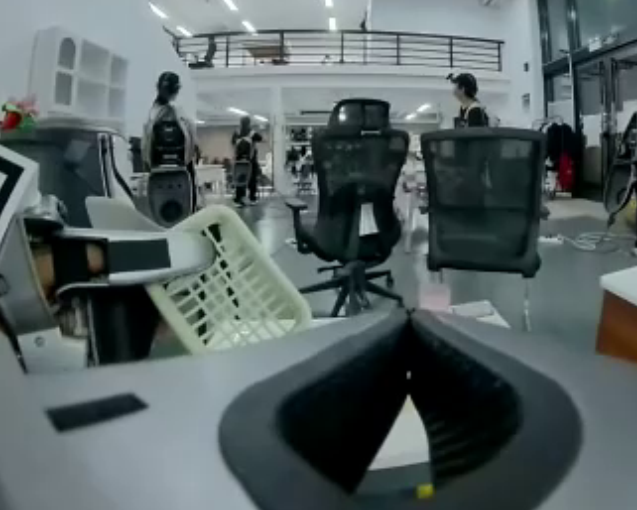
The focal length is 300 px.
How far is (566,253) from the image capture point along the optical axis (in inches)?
83.41

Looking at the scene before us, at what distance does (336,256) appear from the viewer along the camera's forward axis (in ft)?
5.058

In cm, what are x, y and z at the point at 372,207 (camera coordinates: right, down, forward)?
(26.7, -23.7, 151.0)

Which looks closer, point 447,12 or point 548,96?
point 548,96

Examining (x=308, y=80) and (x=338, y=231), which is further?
(x=308, y=80)

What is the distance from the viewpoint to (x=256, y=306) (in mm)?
240

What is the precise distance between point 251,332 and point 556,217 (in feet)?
14.055

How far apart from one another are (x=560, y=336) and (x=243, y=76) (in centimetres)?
694.1

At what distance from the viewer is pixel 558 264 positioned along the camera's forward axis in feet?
6.431

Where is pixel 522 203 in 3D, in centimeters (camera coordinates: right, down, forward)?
(78.4, -16.6, 97.3)

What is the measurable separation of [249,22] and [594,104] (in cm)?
781.7

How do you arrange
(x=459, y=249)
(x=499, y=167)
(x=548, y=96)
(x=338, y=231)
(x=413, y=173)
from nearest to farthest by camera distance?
1. (x=499, y=167)
2. (x=459, y=249)
3. (x=338, y=231)
4. (x=413, y=173)
5. (x=548, y=96)

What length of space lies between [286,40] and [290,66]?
832 millimetres

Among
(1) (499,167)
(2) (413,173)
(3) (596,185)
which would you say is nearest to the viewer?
(1) (499,167)

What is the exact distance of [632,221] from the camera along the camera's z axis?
2.113 metres

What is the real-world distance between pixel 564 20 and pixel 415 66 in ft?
10.698

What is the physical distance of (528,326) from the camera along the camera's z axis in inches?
53.01

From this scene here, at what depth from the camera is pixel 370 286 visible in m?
1.799

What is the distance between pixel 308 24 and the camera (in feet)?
19.630

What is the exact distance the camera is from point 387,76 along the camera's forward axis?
5362 mm

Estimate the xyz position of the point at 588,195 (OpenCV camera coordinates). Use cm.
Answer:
(442.3, -73.5, 361.3)

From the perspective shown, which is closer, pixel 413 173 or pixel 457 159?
pixel 457 159

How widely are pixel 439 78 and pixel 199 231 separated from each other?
666.4 centimetres
